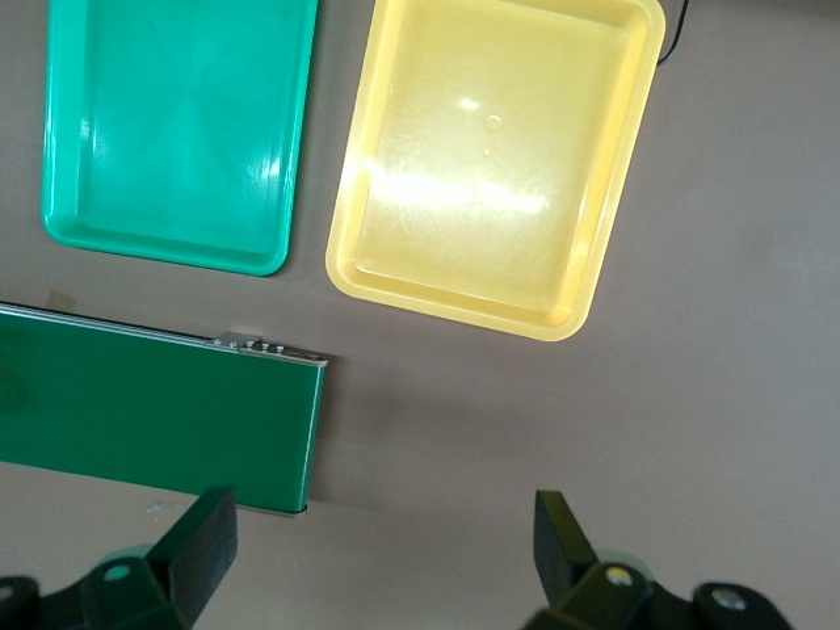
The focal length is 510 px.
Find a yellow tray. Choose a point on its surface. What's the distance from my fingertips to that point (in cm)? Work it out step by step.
Where the fingertips would meet: at (389, 502), depth ~ 16.4 cm
Yellow tray: at (492, 158), depth ~ 50.7 cm
Ahead = object depth - fingertip depth = 50.7 - 16.4 = 34.3 cm
Right of the fingertips ~ 8.0 cm
Down from the fingertips ~ -21.9 cm
Total distance = sqrt(ahead**2 + right**2 + down**2) = sqrt(34.3**2 + 8.0**2 + (-21.9)**2) = 41.5 cm
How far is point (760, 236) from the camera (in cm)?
51.0
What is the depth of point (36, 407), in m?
0.485
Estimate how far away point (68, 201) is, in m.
0.521
